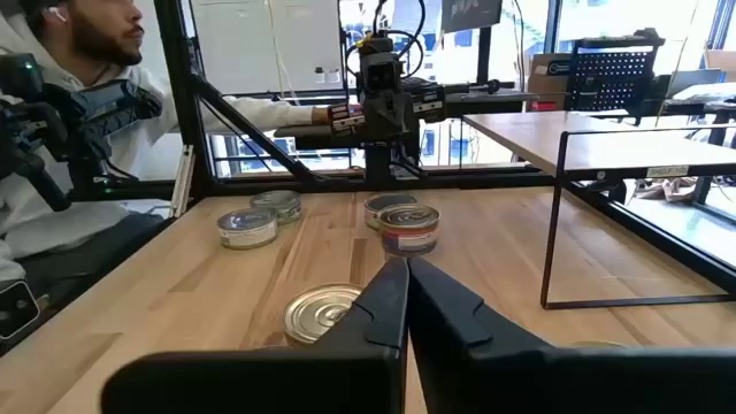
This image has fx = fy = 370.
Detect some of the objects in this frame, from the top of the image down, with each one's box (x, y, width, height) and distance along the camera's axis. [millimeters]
- black perforated chair: [565, 31, 100, 86], 2051 mm
- cardboard box: [527, 53, 45, 59], 2062 mm
- laptop: [667, 69, 56, 30], 2341 mm
- black wire frame: [539, 130, 197, 179], 407 mm
- tin can: [251, 191, 50, 34], 617 mm
- tin can: [365, 193, 52, 37], 610 mm
- tin can: [378, 204, 61, 52], 485 mm
- tin can: [217, 208, 60, 42], 528 mm
- tin can: [284, 284, 77, 61], 321 mm

